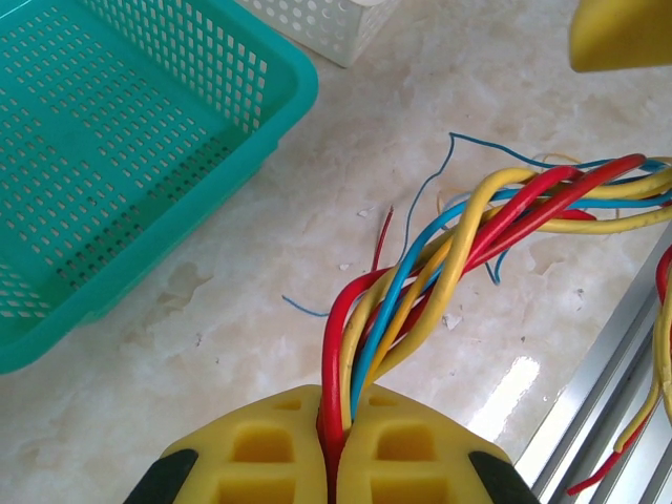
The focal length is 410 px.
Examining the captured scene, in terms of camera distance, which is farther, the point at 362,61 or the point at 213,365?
the point at 362,61

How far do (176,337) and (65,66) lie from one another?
27.2 cm

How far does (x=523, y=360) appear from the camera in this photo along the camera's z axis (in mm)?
330

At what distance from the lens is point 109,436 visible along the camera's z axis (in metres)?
0.283

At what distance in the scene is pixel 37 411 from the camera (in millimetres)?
283

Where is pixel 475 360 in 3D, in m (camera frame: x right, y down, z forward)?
(0.116, 0.083, 0.326)

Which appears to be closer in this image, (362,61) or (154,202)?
(154,202)

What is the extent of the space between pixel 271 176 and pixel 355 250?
3.83 inches

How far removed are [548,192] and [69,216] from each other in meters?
0.352

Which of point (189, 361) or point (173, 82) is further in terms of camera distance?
point (173, 82)

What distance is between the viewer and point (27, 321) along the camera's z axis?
0.820 ft

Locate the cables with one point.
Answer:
(452, 236)

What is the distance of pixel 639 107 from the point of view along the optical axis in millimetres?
429

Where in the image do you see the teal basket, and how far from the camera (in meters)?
(114, 147), 0.348 meters

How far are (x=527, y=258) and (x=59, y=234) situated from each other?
1.274 feet

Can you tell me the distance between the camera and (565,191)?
0.077m

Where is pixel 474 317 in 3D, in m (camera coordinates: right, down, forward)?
(0.119, 0.051, 0.337)

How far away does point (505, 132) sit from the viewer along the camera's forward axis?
0.401m

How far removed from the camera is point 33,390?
28.7 centimetres
